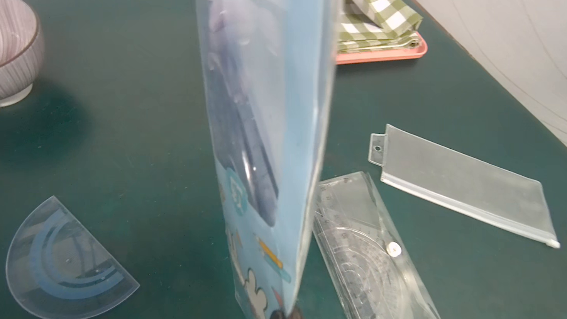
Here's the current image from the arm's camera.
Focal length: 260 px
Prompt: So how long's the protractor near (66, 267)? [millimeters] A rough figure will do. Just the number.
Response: 92

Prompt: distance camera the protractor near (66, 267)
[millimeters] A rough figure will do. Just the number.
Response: 197

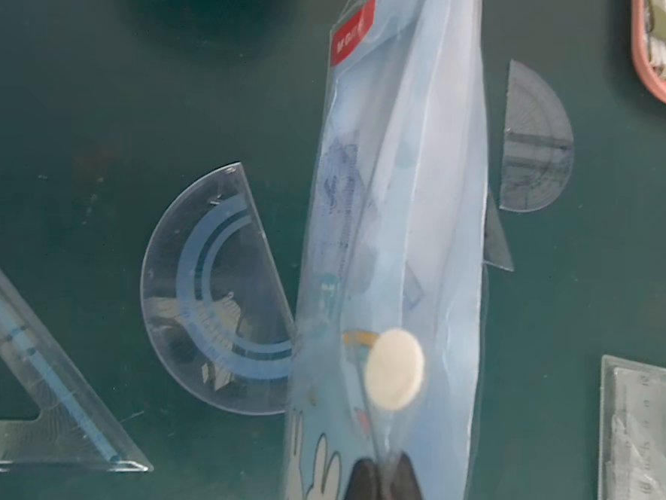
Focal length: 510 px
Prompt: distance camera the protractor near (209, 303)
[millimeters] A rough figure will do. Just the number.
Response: 217

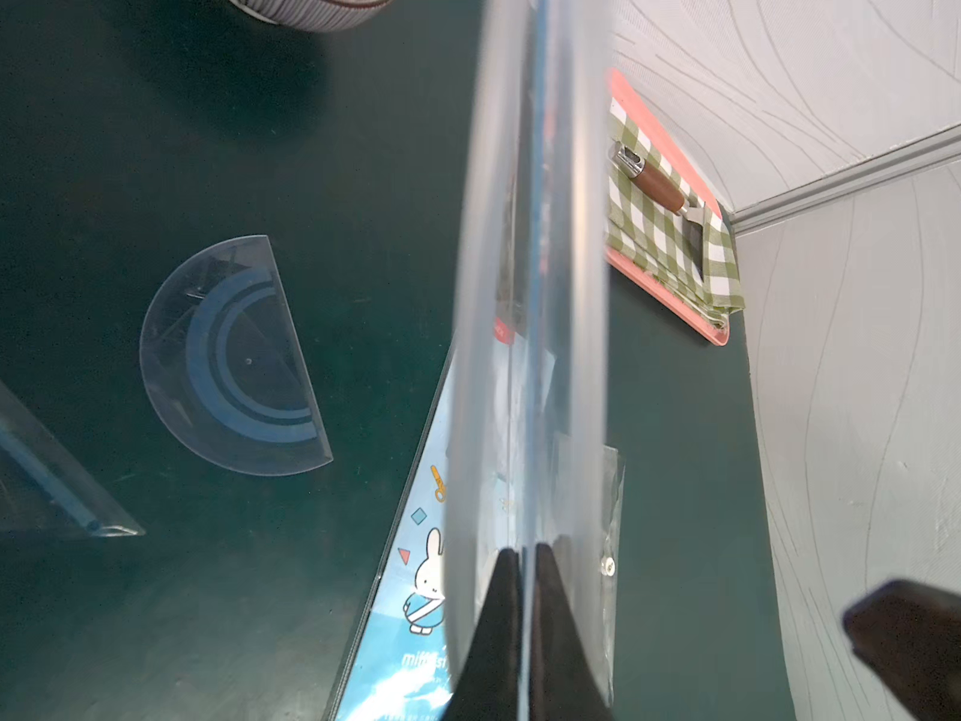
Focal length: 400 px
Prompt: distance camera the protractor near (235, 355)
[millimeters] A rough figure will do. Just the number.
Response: 176

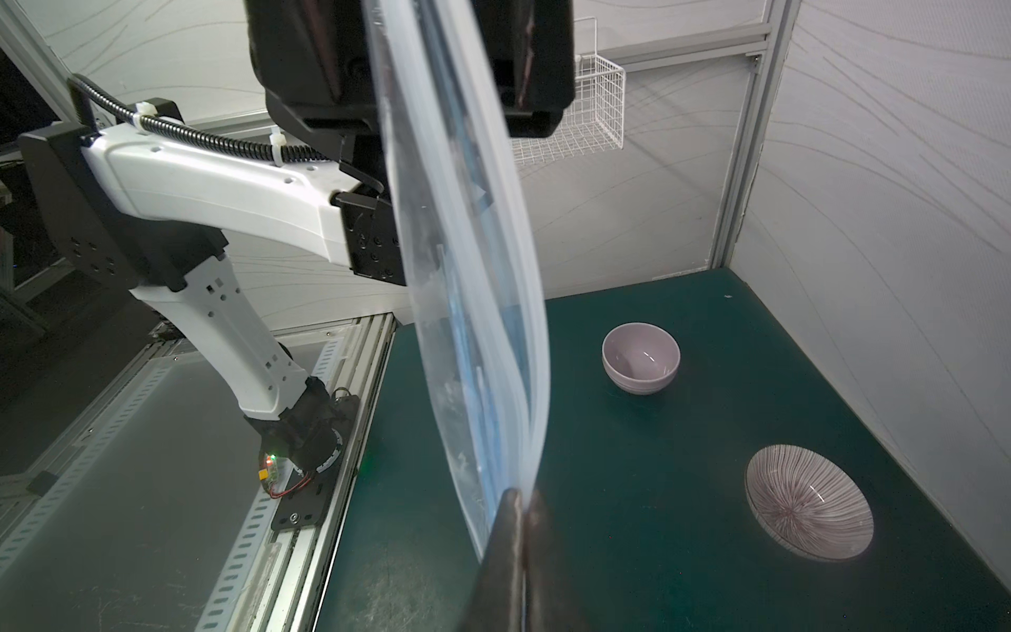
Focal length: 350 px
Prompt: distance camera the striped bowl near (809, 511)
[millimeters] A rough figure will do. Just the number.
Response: 407

